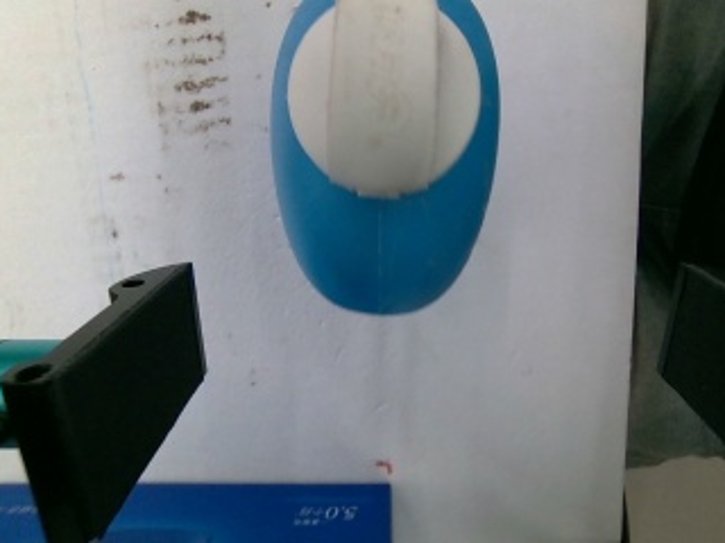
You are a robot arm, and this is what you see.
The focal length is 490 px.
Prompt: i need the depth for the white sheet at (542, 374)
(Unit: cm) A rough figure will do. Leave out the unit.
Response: 28

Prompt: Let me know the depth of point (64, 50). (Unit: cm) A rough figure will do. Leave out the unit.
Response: 27

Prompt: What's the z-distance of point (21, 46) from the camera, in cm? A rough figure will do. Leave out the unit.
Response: 27

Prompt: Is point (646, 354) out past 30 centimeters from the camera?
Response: Yes.

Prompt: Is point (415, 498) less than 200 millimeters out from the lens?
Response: No.

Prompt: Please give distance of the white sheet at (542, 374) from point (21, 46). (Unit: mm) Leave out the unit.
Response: 337

